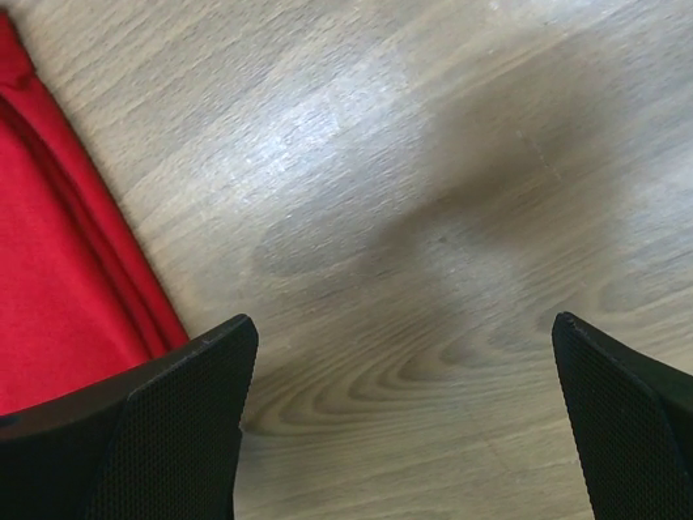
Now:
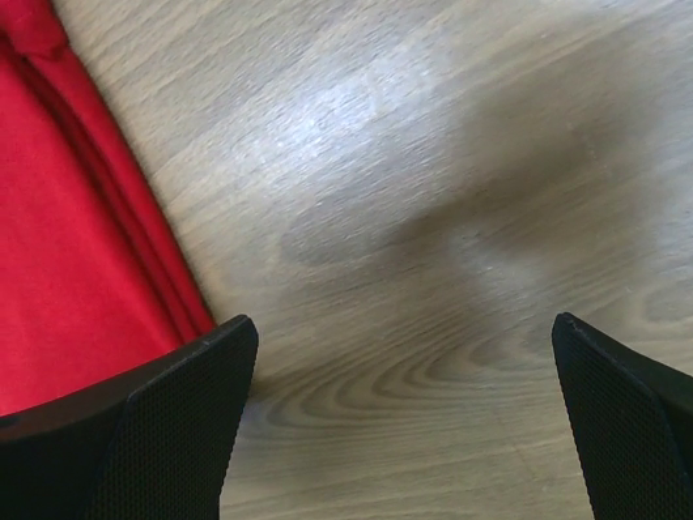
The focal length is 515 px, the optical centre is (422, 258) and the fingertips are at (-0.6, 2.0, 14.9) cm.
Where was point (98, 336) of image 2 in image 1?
[66, 355]
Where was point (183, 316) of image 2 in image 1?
[154, 333]
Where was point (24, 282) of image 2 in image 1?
out of view
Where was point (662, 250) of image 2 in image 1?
[611, 245]
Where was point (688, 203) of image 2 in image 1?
[631, 201]
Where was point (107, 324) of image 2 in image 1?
[75, 343]
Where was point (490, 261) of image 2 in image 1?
[454, 264]
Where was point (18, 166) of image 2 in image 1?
out of view
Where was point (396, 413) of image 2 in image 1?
[372, 416]
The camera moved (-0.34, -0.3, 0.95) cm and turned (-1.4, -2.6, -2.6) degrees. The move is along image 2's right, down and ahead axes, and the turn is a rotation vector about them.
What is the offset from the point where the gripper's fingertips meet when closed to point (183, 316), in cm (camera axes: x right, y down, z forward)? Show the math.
Same point in image 1: (154, 333)
Lens distortion: small
With the camera's turn undone = (154, 333) rotated by (1.4, 2.6, 2.6) degrees = (181, 307)
Shift in y = 307 - 316 = -9 px, too small to triangulate
Depth by eye ≈ 21.9 cm
Right of the camera = (x - centre x) · depth / focal length = (183 - 422) · 21.9 / 515 = -10.2 cm
Down from the camera = (y - centre y) · depth / focal length = (316 - 258) · 21.9 / 515 = 2.5 cm
From the fingertips = (right, down, depth) - fingertips = (-10.2, 2.5, 21.9) - (-0.6, 2.0, 14.9) = (-9.6, 0.5, 7.0) cm
If I closed now, would that point be between the fingertips? no
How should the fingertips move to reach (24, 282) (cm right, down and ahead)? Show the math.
Same point in image 1: out of view, so can't triangulate
Depth by eye ≈ 22.5 cm
Right of the camera ≈ -17.7 cm
Down from the camera ≈ 1.1 cm
From the fingertips = (right, down, depth) - fingertips = (-17.7, 1.1, 22.5) - (-0.6, 2.0, 14.9) = (-17.1, -0.9, 7.6) cm
If I closed now, would that point be between the fingertips? no
